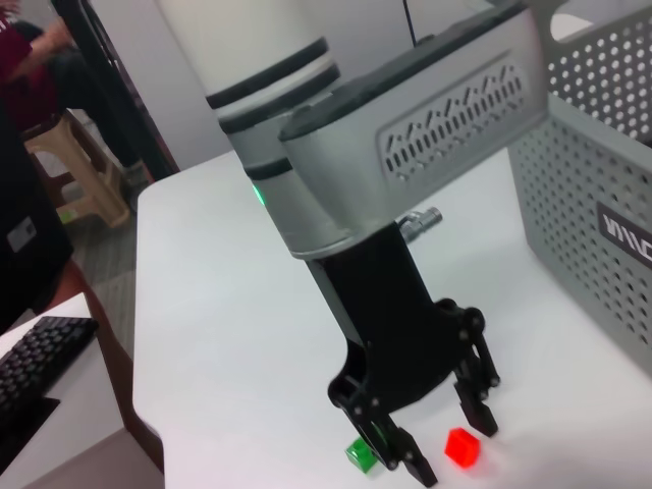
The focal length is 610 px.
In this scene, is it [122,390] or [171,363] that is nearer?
[171,363]

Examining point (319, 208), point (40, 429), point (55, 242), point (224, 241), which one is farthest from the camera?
point (55, 242)

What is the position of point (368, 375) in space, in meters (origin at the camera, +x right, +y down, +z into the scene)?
(0.016, 0.057, 0.273)

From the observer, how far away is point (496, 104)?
230 millimetres

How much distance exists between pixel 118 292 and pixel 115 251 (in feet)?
0.909

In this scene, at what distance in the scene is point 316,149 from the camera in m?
0.210

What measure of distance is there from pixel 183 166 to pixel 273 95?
0.711 meters

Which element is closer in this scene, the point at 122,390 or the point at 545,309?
the point at 545,309

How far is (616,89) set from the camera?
1.495 feet

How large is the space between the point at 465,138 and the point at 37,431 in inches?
29.35

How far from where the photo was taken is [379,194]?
0.219 meters

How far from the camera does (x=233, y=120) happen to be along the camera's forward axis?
0.755 feet

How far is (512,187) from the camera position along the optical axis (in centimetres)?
53.7

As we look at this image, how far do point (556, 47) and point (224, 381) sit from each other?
33.7cm

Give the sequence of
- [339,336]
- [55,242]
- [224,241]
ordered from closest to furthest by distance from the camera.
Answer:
1. [339,336]
2. [224,241]
3. [55,242]

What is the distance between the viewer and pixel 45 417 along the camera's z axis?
79.4cm

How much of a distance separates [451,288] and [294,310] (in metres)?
0.129

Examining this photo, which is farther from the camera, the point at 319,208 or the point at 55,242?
the point at 55,242

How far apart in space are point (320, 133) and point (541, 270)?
0.293 metres

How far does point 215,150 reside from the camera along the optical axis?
89.9 centimetres

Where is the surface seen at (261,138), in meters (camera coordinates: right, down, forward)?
(-0.026, -0.041, 0.229)

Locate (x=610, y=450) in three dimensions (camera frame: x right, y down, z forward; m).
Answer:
(0.149, 0.109, 0.333)

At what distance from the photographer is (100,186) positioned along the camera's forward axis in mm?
2288
